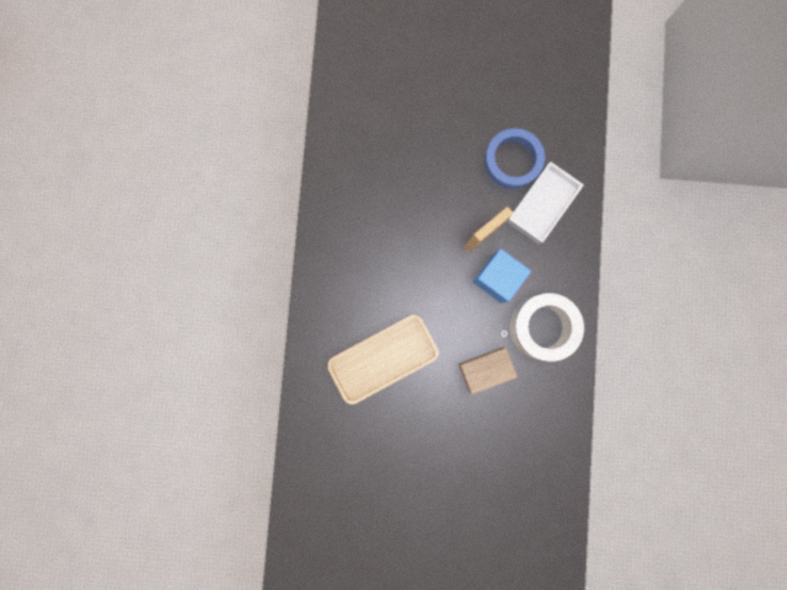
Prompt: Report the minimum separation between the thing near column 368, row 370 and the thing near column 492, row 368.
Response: 4.1 cm

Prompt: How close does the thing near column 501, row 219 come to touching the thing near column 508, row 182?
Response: 6.9 cm

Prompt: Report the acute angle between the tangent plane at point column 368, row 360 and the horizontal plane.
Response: 0 degrees

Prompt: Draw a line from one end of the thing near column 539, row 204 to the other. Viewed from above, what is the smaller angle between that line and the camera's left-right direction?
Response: 54 degrees

